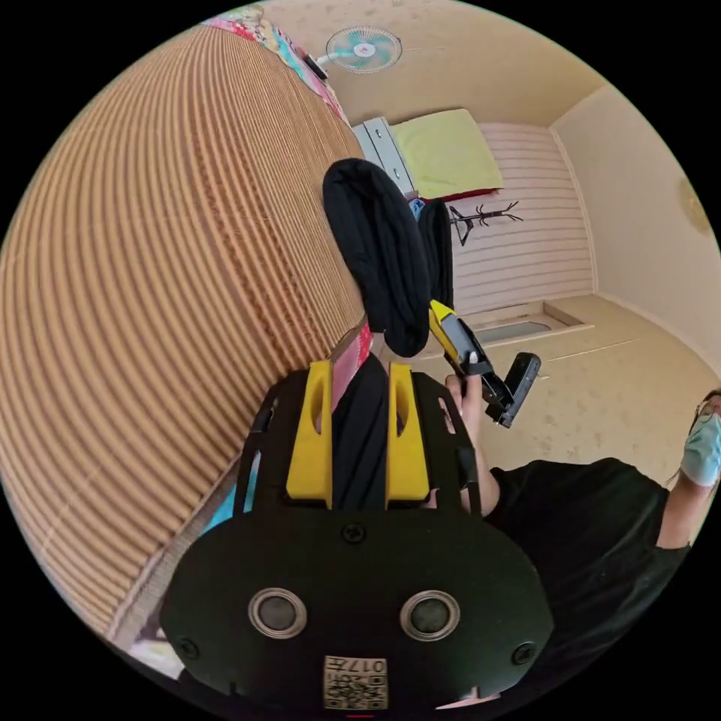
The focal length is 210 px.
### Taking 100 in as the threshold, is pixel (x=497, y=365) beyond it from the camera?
no

